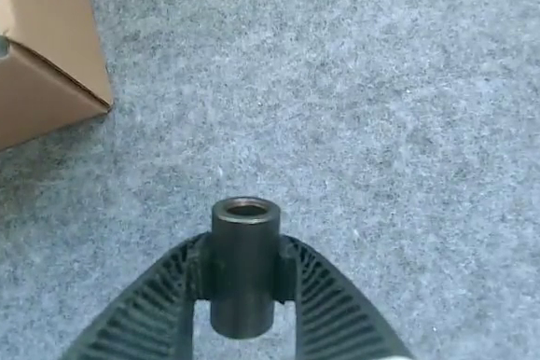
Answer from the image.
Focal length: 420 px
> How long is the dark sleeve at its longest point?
about 40 mm
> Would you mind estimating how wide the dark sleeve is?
about 19 mm
